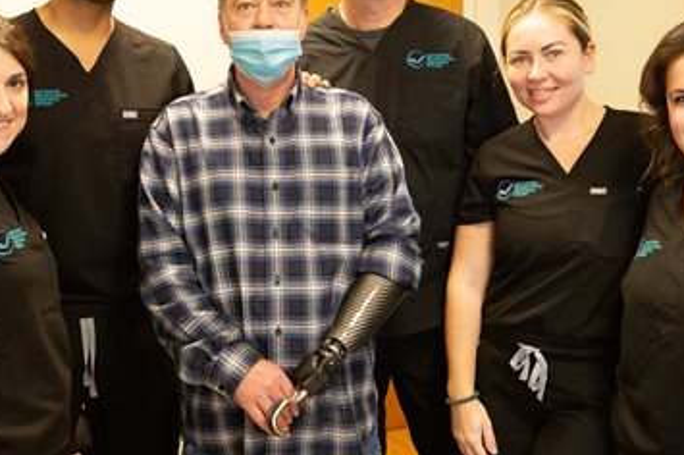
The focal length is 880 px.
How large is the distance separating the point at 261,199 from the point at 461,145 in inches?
27.7

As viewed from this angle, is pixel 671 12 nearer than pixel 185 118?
No

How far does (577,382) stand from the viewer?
1732 mm

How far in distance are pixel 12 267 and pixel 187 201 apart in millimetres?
334

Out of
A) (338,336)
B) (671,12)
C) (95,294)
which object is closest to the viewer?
(338,336)

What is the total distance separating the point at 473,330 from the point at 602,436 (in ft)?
1.06

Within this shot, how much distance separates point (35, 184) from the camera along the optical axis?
1811 mm

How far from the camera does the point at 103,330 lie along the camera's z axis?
6.09ft

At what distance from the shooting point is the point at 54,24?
1.87m

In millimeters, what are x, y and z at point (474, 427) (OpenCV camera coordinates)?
(266, 404, 1855)

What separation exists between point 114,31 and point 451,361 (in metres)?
1.04

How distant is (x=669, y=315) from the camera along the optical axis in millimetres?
1490

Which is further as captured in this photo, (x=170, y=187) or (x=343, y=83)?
(x=343, y=83)

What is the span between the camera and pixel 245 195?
5.15 feet

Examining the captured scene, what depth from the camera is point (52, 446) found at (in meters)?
1.48

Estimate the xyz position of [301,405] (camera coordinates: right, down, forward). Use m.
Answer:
(-0.08, 0.32, 1.59)

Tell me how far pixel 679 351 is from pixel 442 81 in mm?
879

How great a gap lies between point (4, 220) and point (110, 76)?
0.55 m

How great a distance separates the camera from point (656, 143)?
1.66 metres

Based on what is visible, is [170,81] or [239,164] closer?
[239,164]

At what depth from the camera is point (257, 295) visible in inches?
61.9

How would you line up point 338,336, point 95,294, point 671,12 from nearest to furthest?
point 338,336 < point 95,294 < point 671,12

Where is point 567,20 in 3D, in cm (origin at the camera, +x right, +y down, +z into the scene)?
(44, -41, 175)
